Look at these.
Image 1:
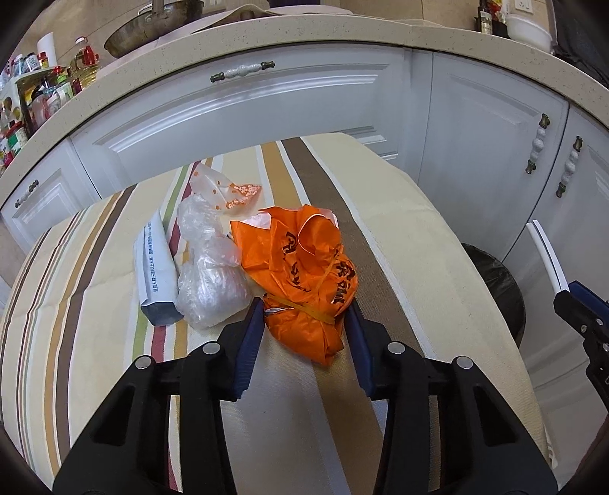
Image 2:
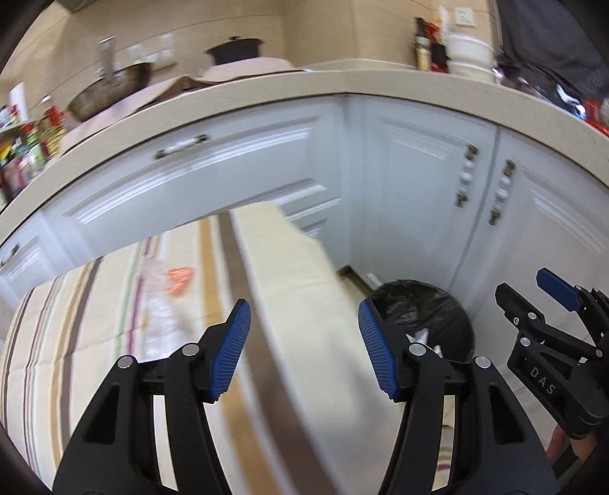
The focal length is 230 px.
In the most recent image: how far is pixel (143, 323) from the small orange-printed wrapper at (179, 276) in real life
0.077 metres
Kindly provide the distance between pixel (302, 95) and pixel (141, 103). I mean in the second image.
0.363 metres
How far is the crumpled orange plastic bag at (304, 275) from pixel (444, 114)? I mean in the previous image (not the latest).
0.554 metres
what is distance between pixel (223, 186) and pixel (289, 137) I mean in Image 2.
0.195 metres
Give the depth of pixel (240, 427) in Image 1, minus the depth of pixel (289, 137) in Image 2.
-0.425 metres
